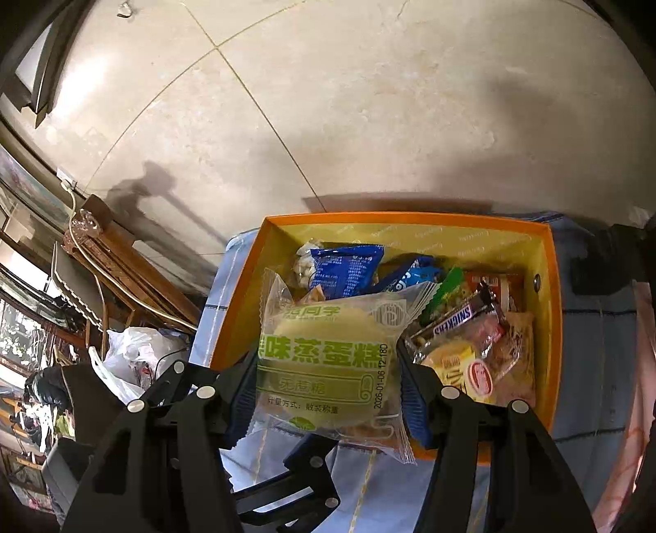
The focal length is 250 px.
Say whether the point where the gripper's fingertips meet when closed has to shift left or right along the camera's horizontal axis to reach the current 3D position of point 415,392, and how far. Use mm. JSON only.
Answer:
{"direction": "right", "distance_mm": 27}

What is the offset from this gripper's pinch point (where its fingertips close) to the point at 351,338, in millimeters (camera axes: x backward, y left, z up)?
(40, -7, 14)

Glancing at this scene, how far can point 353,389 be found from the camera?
8.5cm

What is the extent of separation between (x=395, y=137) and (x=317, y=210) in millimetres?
173

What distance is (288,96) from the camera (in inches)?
8.43

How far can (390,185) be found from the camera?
30.2cm

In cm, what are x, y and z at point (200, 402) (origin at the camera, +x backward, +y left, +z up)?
(-6.3, 3.9, -3.9)

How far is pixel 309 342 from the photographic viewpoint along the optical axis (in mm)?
90

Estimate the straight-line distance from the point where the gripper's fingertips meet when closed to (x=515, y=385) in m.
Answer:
0.174

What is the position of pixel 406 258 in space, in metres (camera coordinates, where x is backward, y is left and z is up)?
(-0.315, -0.101, 0.021)

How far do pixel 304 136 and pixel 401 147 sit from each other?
0.112 meters

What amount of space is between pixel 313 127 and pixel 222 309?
1.132 feet

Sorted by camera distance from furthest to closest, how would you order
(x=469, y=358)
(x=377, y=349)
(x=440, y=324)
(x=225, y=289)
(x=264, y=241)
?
(x=225, y=289) → (x=264, y=241) → (x=440, y=324) → (x=469, y=358) → (x=377, y=349)

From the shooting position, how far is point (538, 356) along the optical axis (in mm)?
166

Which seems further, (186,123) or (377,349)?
(186,123)

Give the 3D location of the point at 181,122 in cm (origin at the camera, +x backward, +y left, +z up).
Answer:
(-25.4, 20.0, 20.7)

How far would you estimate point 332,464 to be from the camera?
25.3 centimetres

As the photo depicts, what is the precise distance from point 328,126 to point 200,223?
367 mm

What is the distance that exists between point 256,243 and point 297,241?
0.068 meters

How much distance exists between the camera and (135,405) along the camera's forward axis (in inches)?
2.09

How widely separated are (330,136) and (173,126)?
0.228 meters

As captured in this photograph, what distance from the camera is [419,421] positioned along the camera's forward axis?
2.56 inches

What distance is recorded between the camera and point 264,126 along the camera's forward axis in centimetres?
25.5

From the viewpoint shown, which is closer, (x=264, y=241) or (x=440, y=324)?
(x=440, y=324)

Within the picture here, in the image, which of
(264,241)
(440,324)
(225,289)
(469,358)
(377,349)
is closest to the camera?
(377,349)

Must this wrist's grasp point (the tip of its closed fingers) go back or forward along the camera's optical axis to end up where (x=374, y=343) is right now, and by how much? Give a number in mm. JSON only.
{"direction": "back", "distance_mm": 40}

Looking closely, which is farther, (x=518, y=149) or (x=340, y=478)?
(x=340, y=478)
